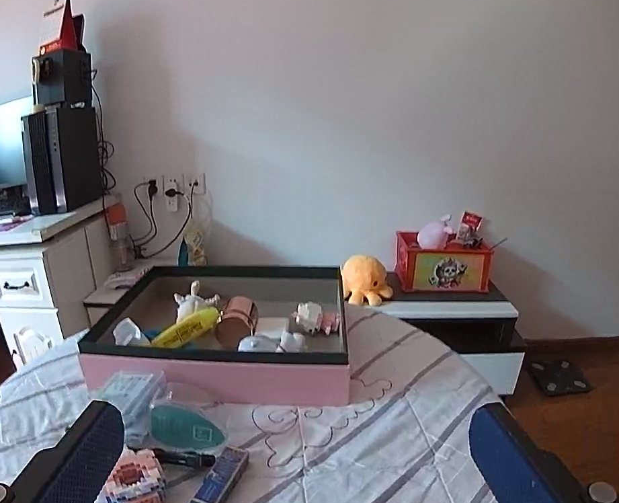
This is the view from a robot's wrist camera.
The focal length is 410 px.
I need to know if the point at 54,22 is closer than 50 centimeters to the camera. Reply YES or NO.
NO
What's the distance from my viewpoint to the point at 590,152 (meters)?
About 1.447 meters
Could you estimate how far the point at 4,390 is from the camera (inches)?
About 14.3 inches
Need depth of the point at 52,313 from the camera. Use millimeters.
About 1114 millimeters
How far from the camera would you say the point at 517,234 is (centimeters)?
About 156.0 centimeters
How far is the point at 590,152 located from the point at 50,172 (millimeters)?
About 2091 millimeters
